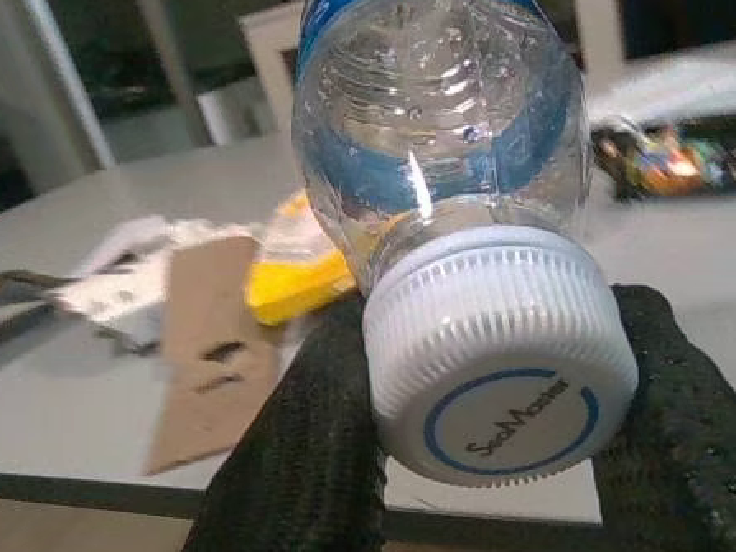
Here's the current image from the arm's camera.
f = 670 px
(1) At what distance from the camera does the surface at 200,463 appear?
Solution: Estimated at 10.9 inches.
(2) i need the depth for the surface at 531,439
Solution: Its depth is about 2.9 inches.
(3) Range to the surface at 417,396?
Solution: Roughly 2.7 inches.
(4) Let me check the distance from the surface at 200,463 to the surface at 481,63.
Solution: approx 8.8 inches
